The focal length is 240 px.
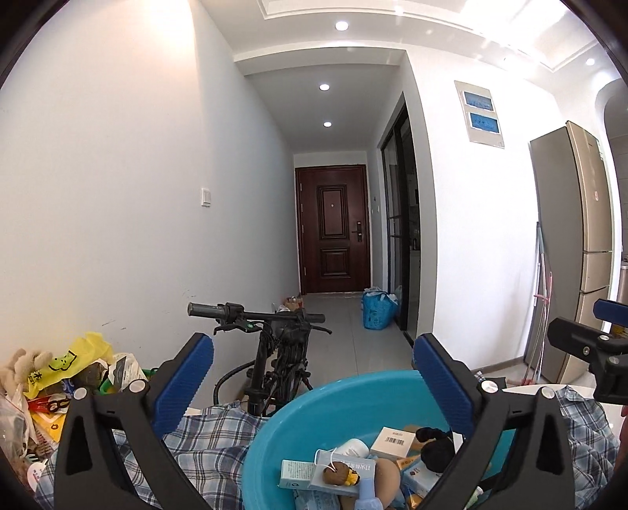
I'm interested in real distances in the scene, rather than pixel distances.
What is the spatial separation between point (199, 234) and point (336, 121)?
2.463 meters

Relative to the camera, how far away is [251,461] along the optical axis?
0.602 feet

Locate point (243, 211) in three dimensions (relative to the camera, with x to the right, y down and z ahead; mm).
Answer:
(-517, -391, 1686)

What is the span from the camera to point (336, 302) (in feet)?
12.027

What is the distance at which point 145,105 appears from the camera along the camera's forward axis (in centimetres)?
58.4

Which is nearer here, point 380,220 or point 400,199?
point 400,199

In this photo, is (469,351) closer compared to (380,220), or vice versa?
(469,351)

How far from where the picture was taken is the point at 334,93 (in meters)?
1.973

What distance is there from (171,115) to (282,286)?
2.376 metres

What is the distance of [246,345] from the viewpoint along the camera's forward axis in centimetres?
164.0

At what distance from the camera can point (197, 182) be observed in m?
1.054

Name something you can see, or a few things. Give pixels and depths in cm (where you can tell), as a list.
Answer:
- blue plastic basin (314, 396): 30.7 cm
- small brown toy (338, 473)
- plush toy (25, 365)
- dark door (334, 228): 404.4 cm
- plaid cloth (208, 443): 27.6 cm
- black scooter (271, 353)

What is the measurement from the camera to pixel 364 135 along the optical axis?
3109mm

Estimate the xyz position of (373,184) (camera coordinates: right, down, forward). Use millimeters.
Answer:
(903, -1223, 3472)

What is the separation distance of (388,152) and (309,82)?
1.341m

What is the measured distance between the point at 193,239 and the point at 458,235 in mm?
1482

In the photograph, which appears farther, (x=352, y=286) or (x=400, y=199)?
(x=352, y=286)

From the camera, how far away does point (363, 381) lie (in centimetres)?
33.8
